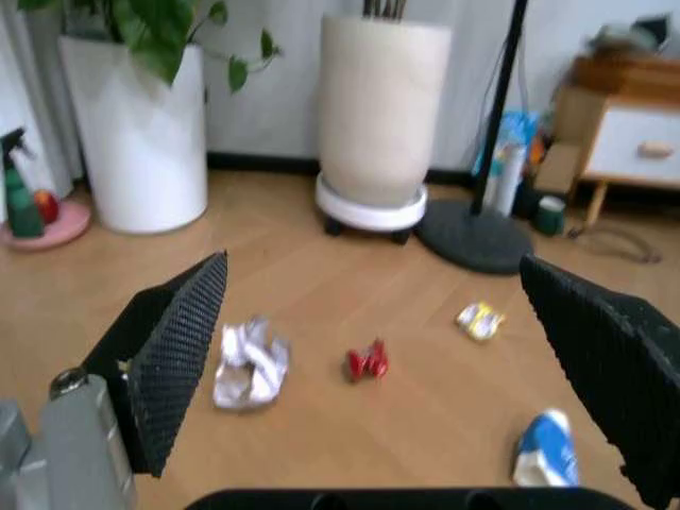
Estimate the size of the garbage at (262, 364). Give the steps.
Actual size ≈ 12.8 cm
Edges: (221, 358), (287, 369)
Size in pixels = √((287 − 221)² + (369 − 358)²) = 67 px
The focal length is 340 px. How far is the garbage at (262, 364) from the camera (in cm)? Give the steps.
Distance from the camera = focal length × actual size ÷ size in pixels = 340 × 12.8 ÷ 67 = 65.0 cm
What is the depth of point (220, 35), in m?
1.352
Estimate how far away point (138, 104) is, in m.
0.923
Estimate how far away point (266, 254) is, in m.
1.041
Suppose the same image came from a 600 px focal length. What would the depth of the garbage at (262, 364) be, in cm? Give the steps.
Distance from the camera = focal length × actual size ÷ size in pixels = 600 × 12.8 ÷ 67 = 114.6 cm
